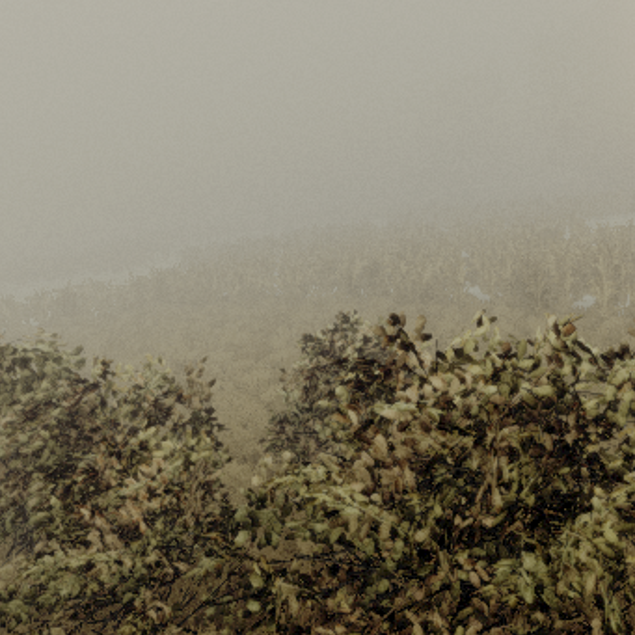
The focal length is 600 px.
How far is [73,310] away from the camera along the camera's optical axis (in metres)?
29.4

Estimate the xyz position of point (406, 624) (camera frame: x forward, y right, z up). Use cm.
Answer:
(458, 69, -222)

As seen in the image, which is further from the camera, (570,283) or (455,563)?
(570,283)

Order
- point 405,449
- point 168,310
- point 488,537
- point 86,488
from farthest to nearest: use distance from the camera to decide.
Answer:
point 168,310 → point 86,488 → point 488,537 → point 405,449

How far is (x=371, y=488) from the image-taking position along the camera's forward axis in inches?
199

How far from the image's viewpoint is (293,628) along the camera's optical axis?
4979 mm

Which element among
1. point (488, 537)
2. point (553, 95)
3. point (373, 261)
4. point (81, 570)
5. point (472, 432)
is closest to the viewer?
point (472, 432)

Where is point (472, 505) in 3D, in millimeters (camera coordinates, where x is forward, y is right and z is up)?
(5043, 1323, -1551)

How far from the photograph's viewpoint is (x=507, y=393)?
485cm

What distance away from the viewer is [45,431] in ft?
27.5

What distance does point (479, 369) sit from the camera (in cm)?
496

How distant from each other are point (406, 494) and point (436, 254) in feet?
60.5

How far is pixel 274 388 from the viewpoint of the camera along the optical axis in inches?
547

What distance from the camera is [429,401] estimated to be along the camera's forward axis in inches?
171

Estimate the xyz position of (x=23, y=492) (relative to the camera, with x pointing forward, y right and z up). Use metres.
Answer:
(7.90, -3.36, -1.98)

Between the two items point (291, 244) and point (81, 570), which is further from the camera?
point (291, 244)

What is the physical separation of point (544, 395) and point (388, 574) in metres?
1.79

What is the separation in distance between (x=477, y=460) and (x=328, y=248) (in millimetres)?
27819

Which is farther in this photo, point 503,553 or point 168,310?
point 168,310

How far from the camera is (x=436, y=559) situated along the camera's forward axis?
4289 mm
